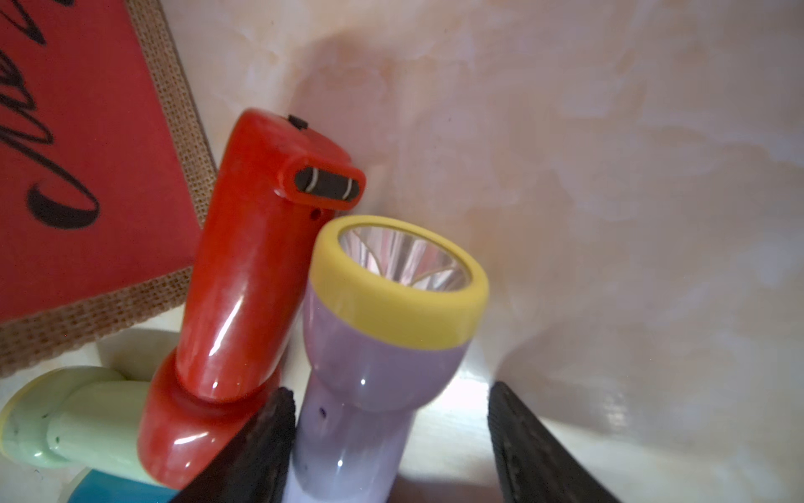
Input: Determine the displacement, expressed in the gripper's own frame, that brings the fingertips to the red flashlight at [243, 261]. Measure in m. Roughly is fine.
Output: The gripper should go 0.04 m left, 0.05 m up and 0.01 m forward.
